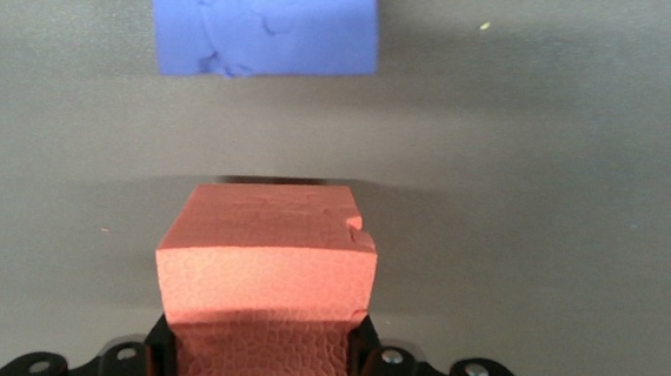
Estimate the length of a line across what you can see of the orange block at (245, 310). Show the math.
Real span ≈ 5.8 cm
Edges: (165, 310), (366, 310)
Apparent span = 366 - 165 = 201 px
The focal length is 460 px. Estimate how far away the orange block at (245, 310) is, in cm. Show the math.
Depth = focal length * real span / apparent span = 460 * 5.8 / 201 = 13.3 cm
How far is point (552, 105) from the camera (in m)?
0.185
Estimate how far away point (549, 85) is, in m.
0.183
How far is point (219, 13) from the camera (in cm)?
12.4
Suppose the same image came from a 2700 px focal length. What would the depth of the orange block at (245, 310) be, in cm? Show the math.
Depth = focal length * real span / apparent span = 2700 * 5.8 / 201 = 77.9 cm
